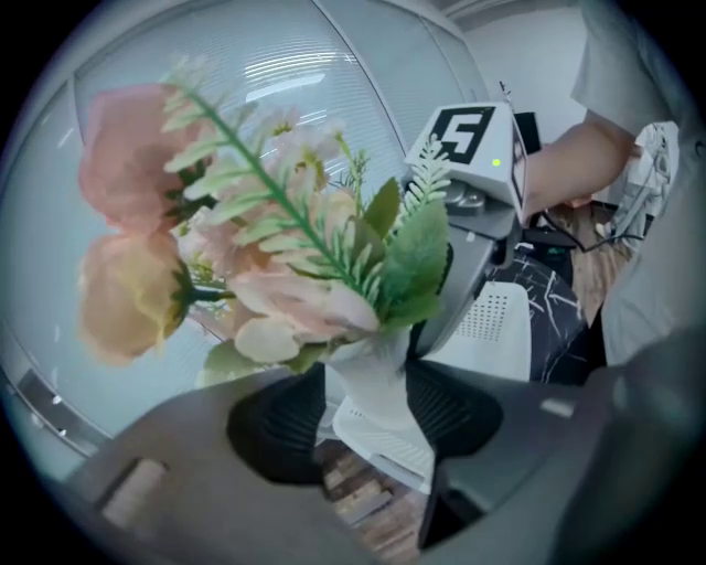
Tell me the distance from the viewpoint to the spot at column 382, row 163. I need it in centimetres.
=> 65 centimetres
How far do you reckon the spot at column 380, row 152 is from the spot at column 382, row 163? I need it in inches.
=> 2 inches
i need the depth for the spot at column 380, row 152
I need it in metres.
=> 0.63 metres
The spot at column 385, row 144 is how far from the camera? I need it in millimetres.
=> 625 millimetres
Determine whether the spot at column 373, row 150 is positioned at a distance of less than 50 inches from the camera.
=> Yes
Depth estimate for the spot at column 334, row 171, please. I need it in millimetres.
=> 551 millimetres
